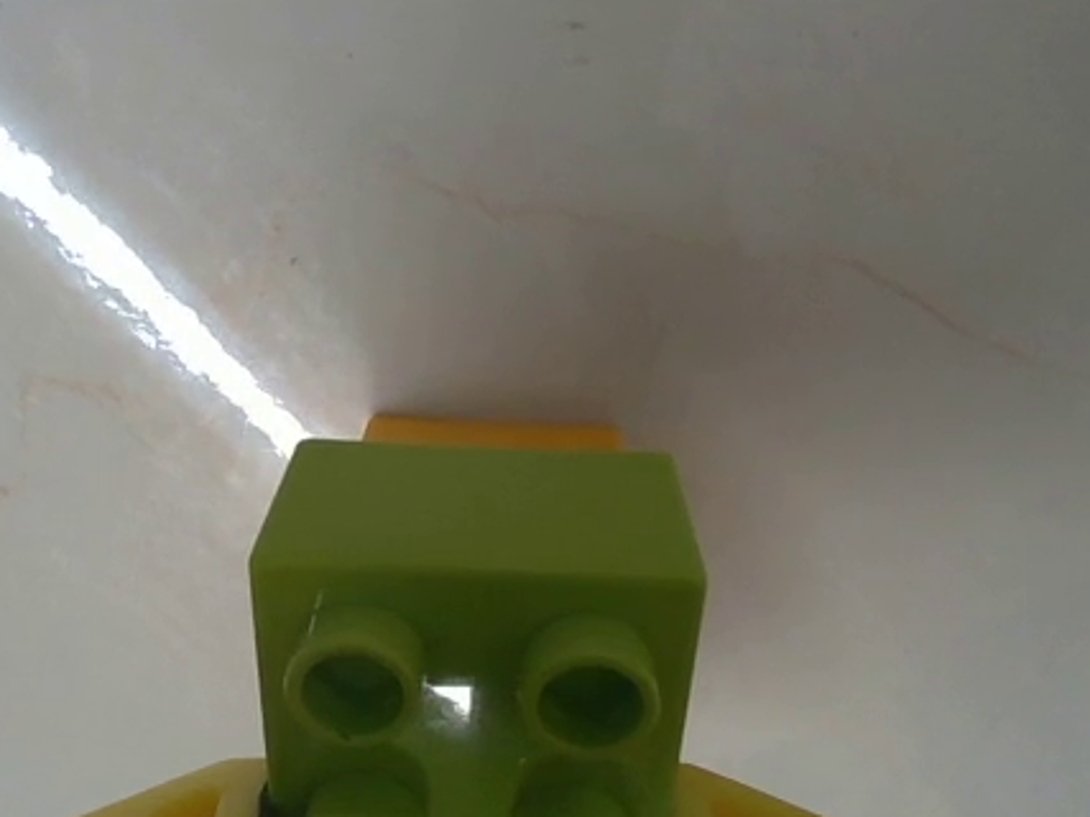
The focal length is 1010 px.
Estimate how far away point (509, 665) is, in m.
0.072
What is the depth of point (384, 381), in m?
0.125
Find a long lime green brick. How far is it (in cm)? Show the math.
Position in the image: (481, 611)
Edges: (269, 753), (677, 753)
Apparent span = 677 - 269 = 408 px
Real span ≈ 3.1 cm
Depth = focal length · real span / apparent span = 1010 · 3.1 / 408 = 7.7 cm
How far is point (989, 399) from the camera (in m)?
0.119
